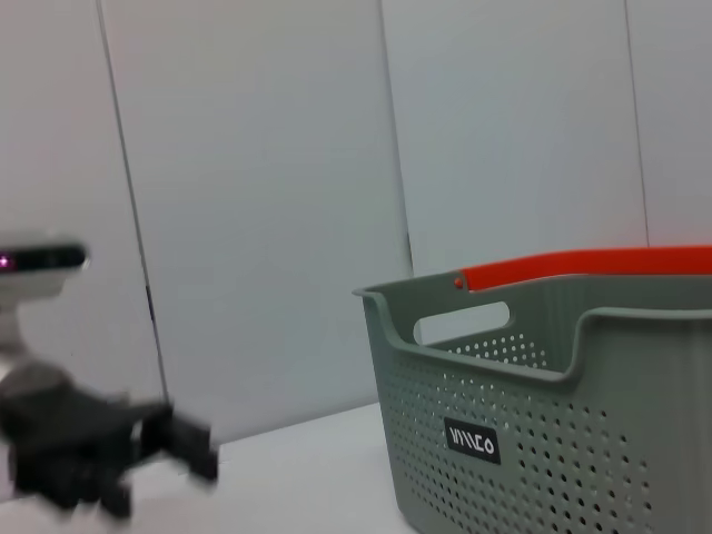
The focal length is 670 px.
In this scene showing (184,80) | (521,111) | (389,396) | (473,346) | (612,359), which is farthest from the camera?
(184,80)

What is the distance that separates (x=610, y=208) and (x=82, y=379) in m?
0.637

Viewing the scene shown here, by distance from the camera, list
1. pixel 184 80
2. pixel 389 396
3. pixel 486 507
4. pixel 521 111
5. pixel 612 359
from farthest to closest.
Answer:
pixel 184 80
pixel 521 111
pixel 389 396
pixel 486 507
pixel 612 359

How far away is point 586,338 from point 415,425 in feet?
0.689

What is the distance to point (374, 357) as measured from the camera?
0.556m

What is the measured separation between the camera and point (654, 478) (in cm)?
31.5

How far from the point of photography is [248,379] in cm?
90.1

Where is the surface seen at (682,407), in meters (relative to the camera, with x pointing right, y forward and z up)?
(0.138, 0.295, -0.060)

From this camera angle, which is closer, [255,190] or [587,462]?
[587,462]

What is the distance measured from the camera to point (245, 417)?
2.950ft

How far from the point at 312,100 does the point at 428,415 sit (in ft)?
1.842

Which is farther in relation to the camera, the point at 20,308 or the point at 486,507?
the point at 20,308

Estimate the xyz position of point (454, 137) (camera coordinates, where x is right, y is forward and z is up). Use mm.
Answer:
(114, 845, 165)

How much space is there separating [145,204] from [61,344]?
197 mm

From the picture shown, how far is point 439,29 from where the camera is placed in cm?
83.9

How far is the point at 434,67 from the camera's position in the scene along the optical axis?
858mm

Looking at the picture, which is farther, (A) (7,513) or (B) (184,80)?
(B) (184,80)

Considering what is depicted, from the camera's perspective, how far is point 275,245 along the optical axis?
90.9cm

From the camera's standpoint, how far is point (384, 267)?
0.966 m

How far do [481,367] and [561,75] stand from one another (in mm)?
398

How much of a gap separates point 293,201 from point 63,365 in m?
0.351

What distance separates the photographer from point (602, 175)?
0.654 meters

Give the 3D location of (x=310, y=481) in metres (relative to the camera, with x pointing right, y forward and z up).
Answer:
(-0.054, 0.700, -0.220)
